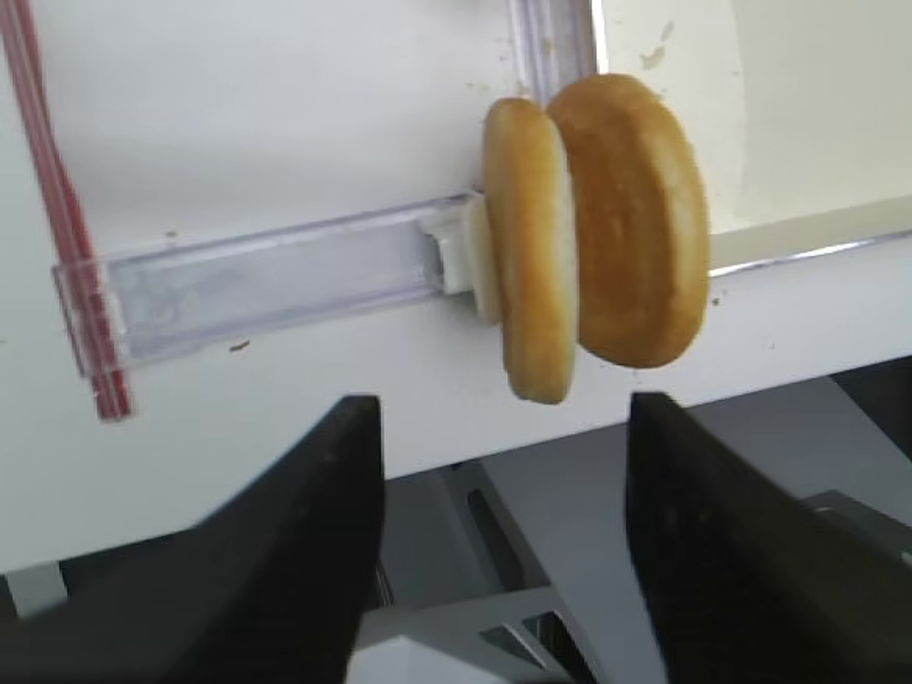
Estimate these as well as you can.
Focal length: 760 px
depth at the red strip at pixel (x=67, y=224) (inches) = 10.2
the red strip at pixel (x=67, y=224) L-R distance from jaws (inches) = 5.7 left
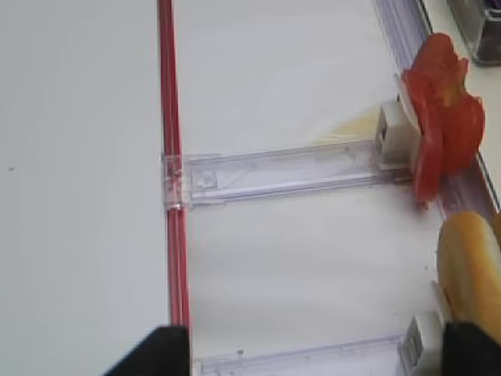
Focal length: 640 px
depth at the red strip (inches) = 14.7
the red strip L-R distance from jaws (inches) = 3.0 left
